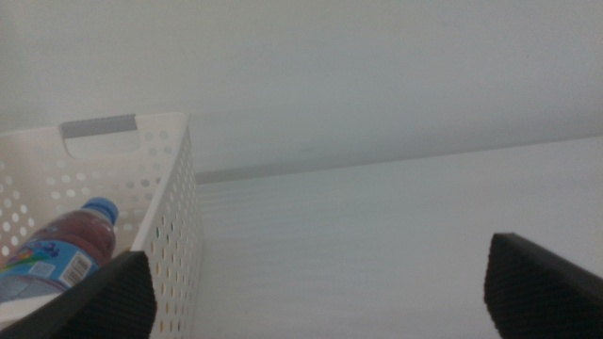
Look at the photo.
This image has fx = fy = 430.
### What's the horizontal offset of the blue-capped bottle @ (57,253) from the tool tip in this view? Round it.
17 centimetres left

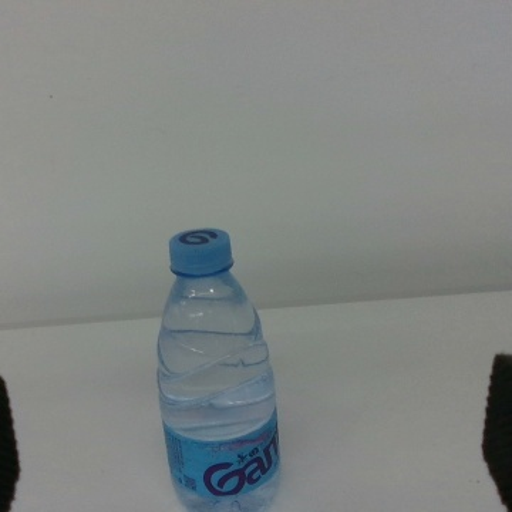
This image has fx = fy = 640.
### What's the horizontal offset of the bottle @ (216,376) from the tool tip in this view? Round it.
1 centimetre left

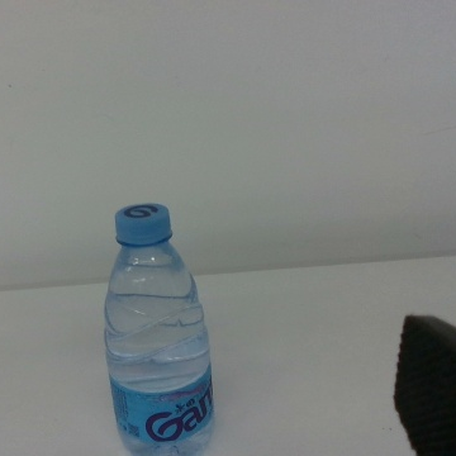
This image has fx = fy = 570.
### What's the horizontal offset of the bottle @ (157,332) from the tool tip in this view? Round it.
1 centimetre left

